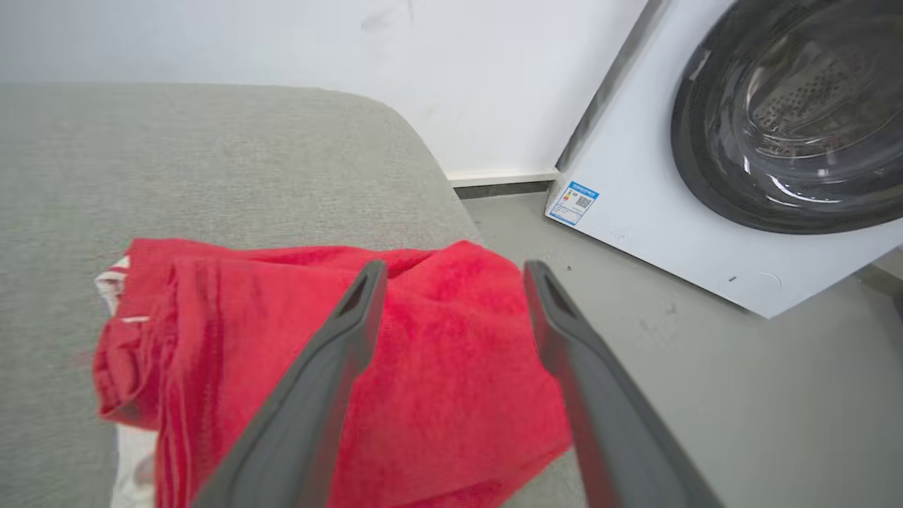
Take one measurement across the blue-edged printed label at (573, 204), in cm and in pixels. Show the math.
Real span ≈ 9.9 cm
Edges: (562, 220), (586, 187)
Span in pixels = √((586 − 562)² + (220 − 187)²) = 41 px
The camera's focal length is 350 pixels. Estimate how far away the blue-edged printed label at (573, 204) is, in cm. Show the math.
Depth = focal length × real span ÷ span in pixels = 350 × 9.9 ÷ 41 = 84.5 cm
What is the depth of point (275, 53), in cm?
48.4
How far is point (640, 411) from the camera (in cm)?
6.3
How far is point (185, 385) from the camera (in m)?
0.12
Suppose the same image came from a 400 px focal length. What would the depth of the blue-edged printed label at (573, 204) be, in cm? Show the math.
Depth = focal length × real span ÷ span in pixels = 400 × 9.9 ÷ 41 = 96.6 cm
